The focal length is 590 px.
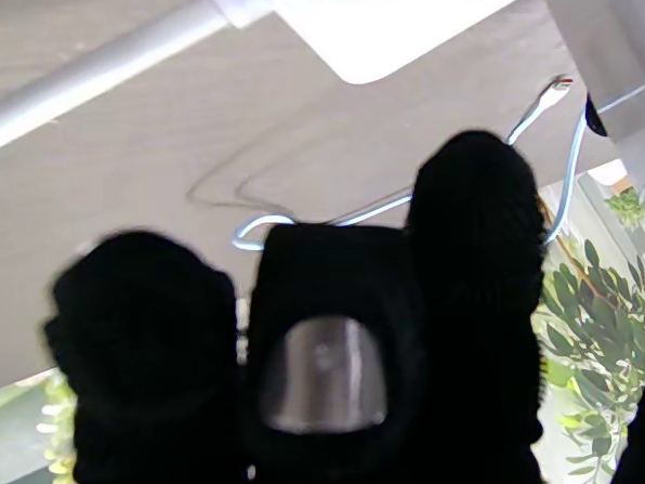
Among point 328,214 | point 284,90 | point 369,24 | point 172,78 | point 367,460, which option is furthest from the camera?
point 328,214

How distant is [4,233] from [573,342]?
0.716 metres

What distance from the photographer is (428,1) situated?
0.339 feet

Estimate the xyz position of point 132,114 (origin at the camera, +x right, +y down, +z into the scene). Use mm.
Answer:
(-49, -34, 166)

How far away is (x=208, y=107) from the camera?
17.9cm

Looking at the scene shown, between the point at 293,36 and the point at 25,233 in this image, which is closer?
the point at 293,36

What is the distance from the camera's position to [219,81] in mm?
168

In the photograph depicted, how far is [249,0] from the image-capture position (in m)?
0.093

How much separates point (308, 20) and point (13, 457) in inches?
17.23

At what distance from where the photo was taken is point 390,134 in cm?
26.8

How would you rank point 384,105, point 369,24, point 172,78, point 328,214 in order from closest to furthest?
point 369,24, point 172,78, point 384,105, point 328,214

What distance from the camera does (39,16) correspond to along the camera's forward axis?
12.0cm

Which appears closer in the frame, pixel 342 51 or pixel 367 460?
pixel 367 460

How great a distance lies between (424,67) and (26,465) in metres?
0.393

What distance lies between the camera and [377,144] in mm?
274

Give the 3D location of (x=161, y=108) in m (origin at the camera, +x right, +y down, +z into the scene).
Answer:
(-0.042, -0.036, 0.168)

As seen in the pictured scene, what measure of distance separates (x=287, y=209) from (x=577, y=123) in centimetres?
24.7

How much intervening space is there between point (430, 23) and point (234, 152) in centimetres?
11.6

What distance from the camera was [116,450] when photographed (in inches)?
2.64

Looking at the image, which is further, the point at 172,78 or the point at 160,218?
the point at 160,218

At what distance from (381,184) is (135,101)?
0.658 ft

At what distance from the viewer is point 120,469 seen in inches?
2.66

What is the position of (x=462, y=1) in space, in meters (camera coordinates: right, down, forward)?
(0.026, -0.044, 0.107)
